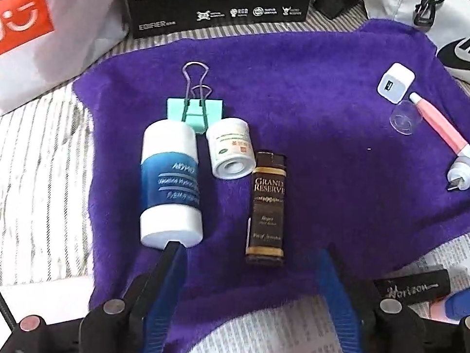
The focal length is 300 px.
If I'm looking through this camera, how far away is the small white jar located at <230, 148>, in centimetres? 18.6 centimetres
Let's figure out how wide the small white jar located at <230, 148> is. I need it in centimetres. 2.8 centimetres
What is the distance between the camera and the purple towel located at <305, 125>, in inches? 9.4 inches
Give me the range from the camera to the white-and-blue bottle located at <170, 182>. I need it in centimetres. 16.3 centimetres
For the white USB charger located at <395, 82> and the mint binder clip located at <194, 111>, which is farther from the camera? the white USB charger
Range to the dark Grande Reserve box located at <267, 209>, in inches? 7.3 inches
